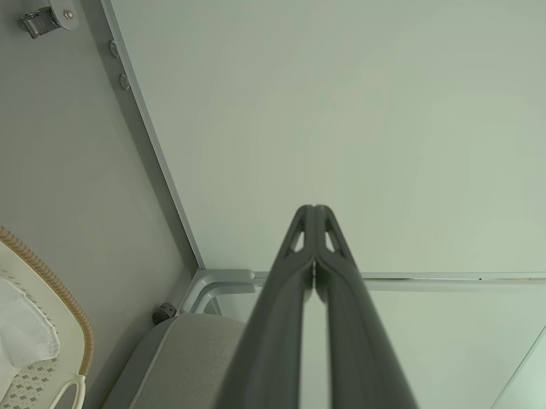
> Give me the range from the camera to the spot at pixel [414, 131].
598 millimetres
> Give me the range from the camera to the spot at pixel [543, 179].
589 millimetres
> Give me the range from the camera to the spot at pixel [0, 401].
411 millimetres
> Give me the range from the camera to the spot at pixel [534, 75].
483 millimetres
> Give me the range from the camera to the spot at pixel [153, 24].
587 millimetres
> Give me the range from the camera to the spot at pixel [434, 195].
680 millimetres
